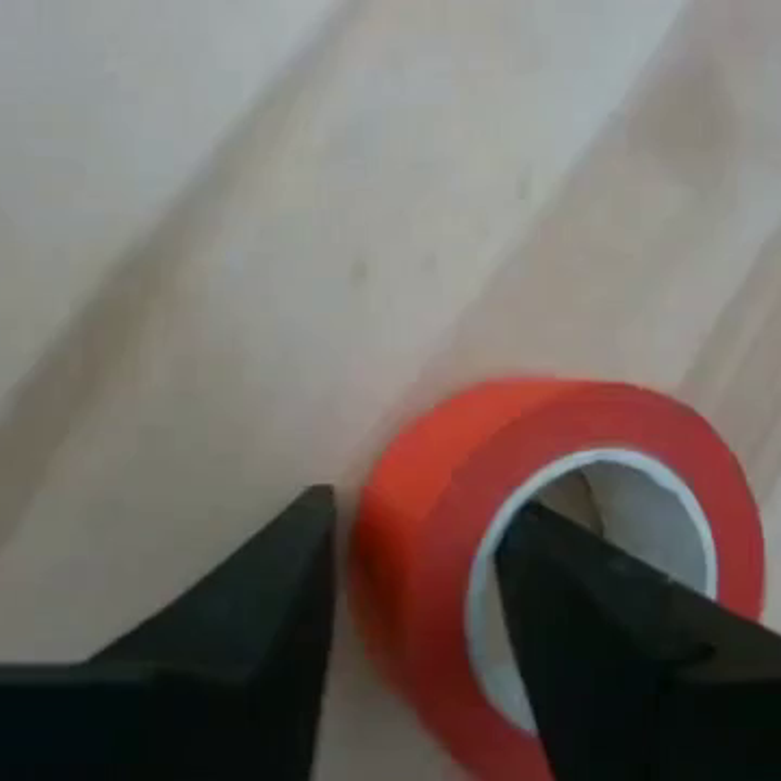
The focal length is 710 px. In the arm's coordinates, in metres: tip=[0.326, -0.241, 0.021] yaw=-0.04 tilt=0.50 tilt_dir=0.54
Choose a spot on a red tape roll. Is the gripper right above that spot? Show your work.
Red tape roll: pixel (517, 430)
Going straight down, the gripper lands at: (417, 520)
Gap right in the picture ≈ 0.003 m
Gap up in the picture ≈ 0.016 m
Picture right, in the arm's axes = (cos(yaw), sin(yaw)) = (cos(-0.04), sin(-0.04)) = (0.999, -0.040)
Picture up, in the arm's axes = (-sin(yaw), cos(yaw)) = (0.040, 0.999)
Move = gap right × picture right + gap up × picture up = 0.003 × (0.999, -0.040) + 0.016 × (0.040, 0.999) = (0.004, 0.016) m
Target = tip + move = (0.326, -0.241) + (0.004, 0.016) = (0.330, -0.225) m
Distance to move = √(0.004² + 0.016²) = 0.016 m
Lined up (within 0.02 m)? 0.016 < 0.02, so yes
